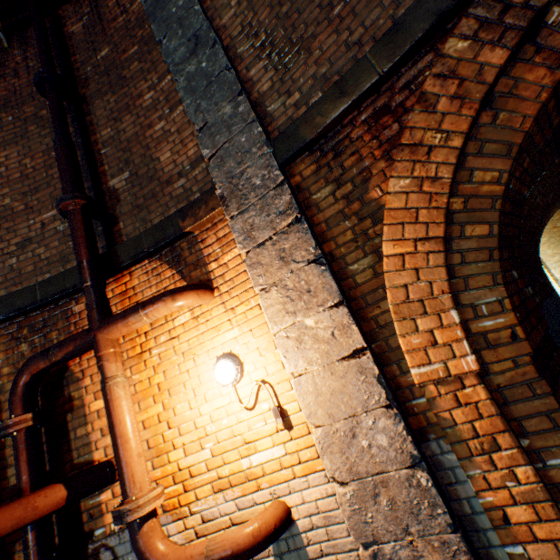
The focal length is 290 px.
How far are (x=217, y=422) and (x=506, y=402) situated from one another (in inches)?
88.8

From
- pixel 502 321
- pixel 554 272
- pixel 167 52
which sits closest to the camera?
pixel 502 321

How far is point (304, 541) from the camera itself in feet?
7.45

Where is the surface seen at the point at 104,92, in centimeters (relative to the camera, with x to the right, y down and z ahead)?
(-247, -263, 408)

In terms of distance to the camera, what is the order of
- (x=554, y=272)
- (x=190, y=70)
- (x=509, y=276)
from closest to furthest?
(x=509, y=276), (x=190, y=70), (x=554, y=272)

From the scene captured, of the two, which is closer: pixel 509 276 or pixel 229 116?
pixel 509 276

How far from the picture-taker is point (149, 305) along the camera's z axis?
2.65 meters

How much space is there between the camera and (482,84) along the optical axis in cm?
182

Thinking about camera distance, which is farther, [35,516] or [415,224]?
[35,516]

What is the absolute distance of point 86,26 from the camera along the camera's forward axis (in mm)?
4530

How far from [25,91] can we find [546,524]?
737 cm

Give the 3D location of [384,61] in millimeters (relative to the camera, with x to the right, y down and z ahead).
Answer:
(801, -1672, 2217)

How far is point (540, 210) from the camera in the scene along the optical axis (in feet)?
26.1

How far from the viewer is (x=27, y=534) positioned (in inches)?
95.0

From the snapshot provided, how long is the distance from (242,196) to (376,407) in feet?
6.86

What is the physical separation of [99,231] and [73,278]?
0.64 meters

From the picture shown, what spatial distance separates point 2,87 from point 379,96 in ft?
18.9

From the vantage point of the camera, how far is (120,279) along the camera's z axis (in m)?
3.30

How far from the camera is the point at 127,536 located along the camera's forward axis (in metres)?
2.62

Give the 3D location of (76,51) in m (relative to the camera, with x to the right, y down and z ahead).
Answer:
(-3.12, -3.51, 4.45)

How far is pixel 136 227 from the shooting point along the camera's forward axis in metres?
3.42

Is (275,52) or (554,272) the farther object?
(554,272)

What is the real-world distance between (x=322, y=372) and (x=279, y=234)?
3.90 feet
